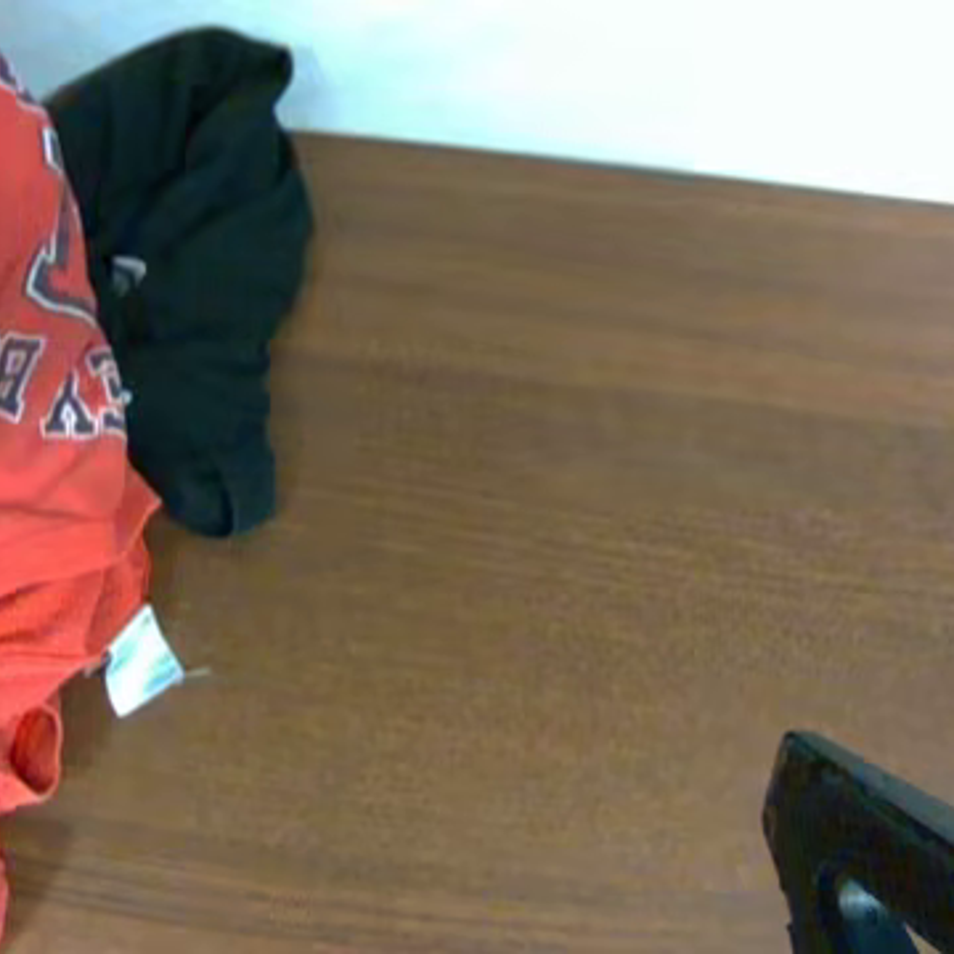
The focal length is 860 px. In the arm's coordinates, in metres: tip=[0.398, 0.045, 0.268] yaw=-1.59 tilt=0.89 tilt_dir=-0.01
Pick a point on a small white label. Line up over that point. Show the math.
Small white label: pixel (147, 671)
Spot straight below the gripper: (354, 854)
Error right in the image ≈ -0.089 m
Error up in the image ≈ 0.072 m
Image right, in the arm's axes = (cos(yaw), sin(yaw)) = (cos(-1.59), sin(-1.59)) = (-0.019, -1.000)
Image up, in the arm's axes = (-sin(yaw), cos(yaw)) = (1.000, -0.019)
Move = error right * image right + error up * image up = -0.089 * (-0.019, -1.000) + 0.072 * (1.000, -0.019) = (0.074, 0.088) m
Target = tip + move = (0.398, 0.045) + (0.074, 0.088) = (0.472, 0.133) m
Length of the move = sqrt(0.074^2 + 0.088^2) = 0.115 m
Lined up already (within 0.02 m)? 0.115 >= 0.02, so no
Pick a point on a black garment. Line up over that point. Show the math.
Black garment: pixel (176, 147)
Spot straight below the gripper: (354, 854)
Error right in the image ≈ -0.092 m
Error up in the image ≈ 0.323 m
Image right, in the arm's axes = (cos(yaw), sin(yaw)) = (cos(-1.59), sin(-1.59)) = (-0.019, -1.000)
Image up, in the arm's axes = (-sin(yaw), cos(yaw)) = (1.000, -0.019)
Move = error right * image right + error up * image up = -0.092 * (-0.019, -1.000) + 0.323 * (1.000, -0.019) = (0.325, 0.086) m
Target = tip + move = (0.398, 0.045) + (0.325, 0.086) = (0.723, 0.131) m
Length of the move = sqrt(0.325^2 + 0.086^2) = 0.336 m
Lined up already (within 0.02 m)? 0.336 >= 0.02, so no
